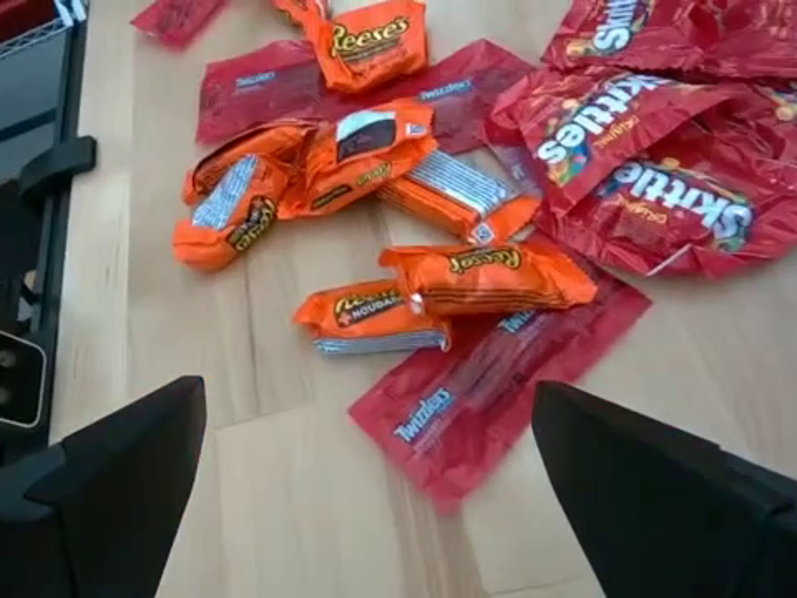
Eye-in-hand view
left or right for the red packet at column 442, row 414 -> Right.
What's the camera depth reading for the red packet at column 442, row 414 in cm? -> Around 19.9cm.
